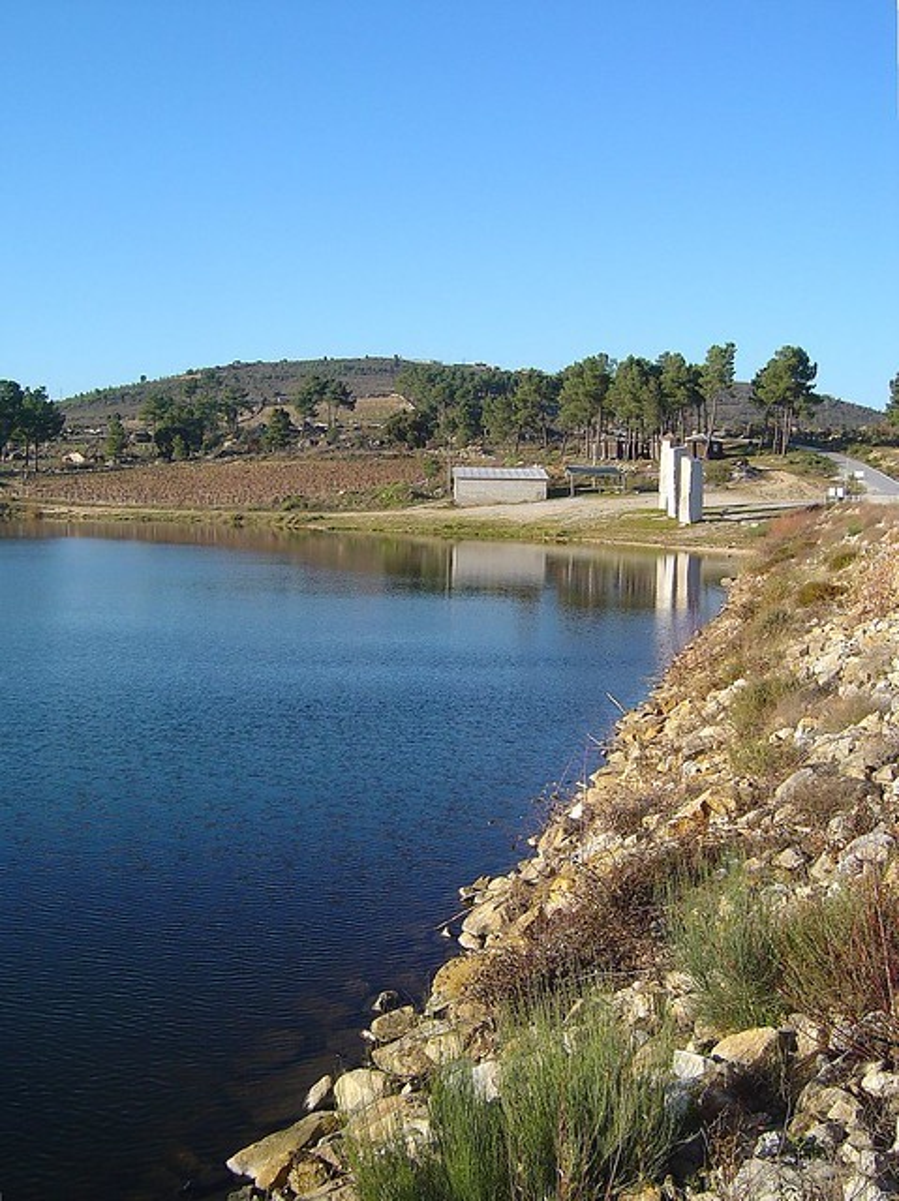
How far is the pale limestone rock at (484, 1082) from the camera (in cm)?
704.7
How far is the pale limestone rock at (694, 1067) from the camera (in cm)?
675.4
